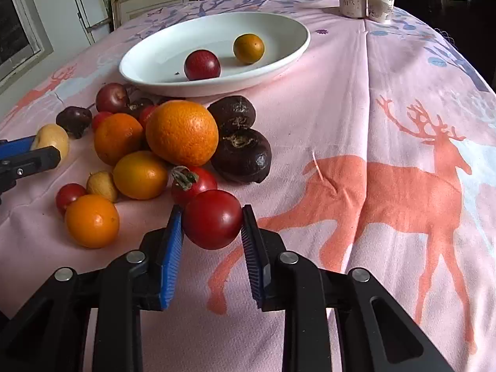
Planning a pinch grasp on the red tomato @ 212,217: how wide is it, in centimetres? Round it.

3 centimeters.

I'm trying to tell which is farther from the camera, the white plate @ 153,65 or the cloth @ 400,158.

The white plate.

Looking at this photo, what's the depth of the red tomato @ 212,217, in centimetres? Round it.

11 centimeters.

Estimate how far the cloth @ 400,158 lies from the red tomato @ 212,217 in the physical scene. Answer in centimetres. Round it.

15 centimeters.

